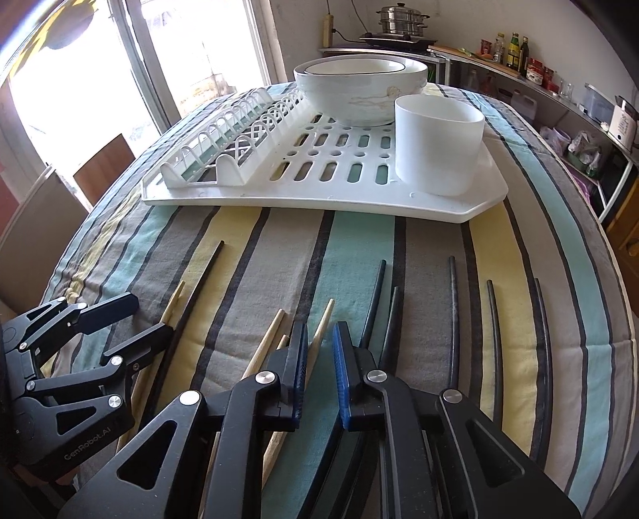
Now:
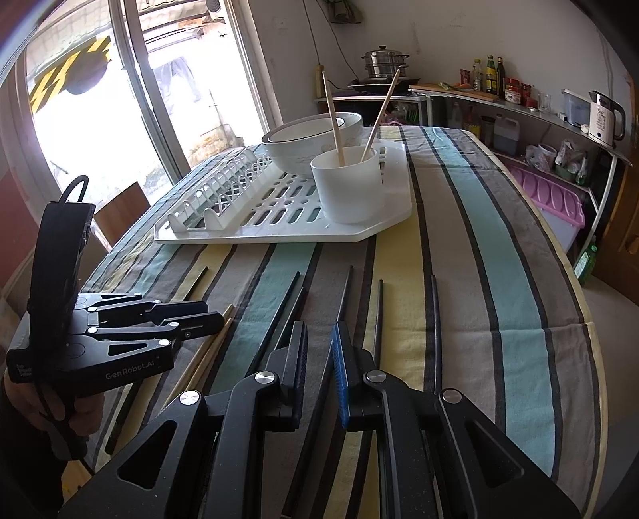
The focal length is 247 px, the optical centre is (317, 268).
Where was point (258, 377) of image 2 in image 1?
on the gripper
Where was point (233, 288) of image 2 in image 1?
[276, 282]
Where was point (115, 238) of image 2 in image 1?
[95, 199]
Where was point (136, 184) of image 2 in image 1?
[120, 136]
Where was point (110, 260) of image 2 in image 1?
[87, 228]
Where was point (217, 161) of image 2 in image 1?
[217, 104]
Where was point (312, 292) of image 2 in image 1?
[408, 294]
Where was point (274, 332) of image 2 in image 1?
hidden
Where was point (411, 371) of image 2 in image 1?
[526, 398]
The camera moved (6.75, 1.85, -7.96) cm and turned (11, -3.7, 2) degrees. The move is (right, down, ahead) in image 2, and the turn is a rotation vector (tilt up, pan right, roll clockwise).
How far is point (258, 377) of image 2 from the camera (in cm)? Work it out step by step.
Same point in image 1: it moves with the camera, so can't triangulate
Depth ~ 7.7 cm
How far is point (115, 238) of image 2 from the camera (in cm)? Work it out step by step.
Same point in image 1: (95, 199)
Lens distortion: too large to triangulate
Depth ~ 89.7 cm
